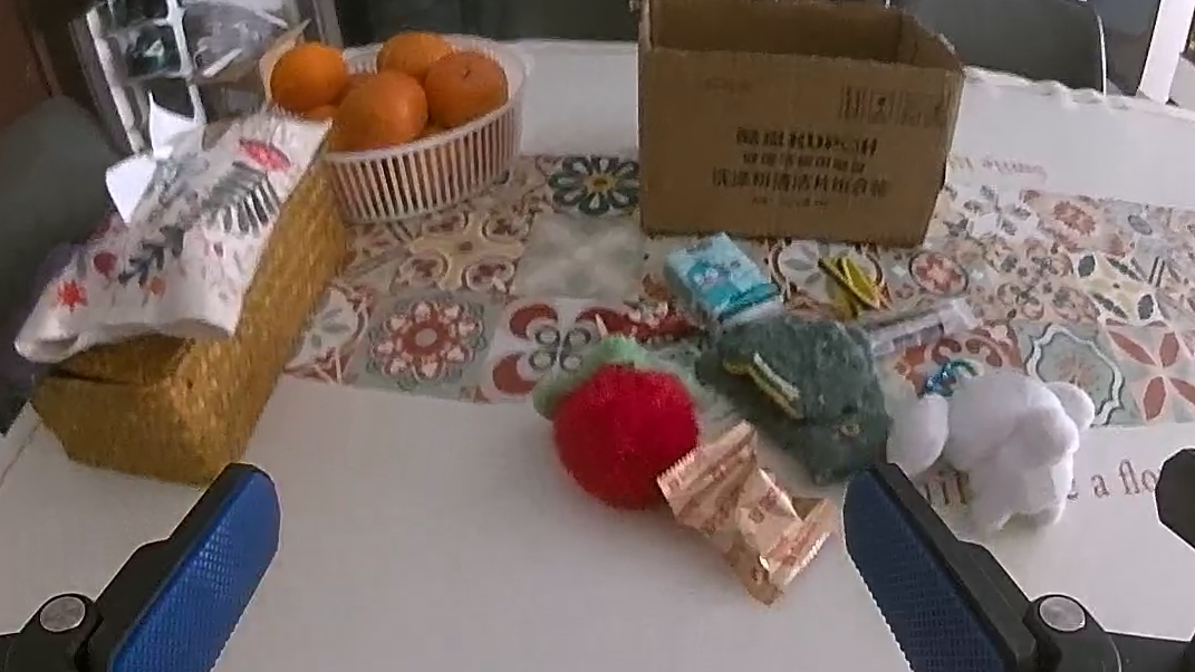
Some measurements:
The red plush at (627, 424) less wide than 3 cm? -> no
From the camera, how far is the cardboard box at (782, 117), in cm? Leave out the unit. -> 44.6
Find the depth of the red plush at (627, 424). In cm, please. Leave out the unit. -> 33.1
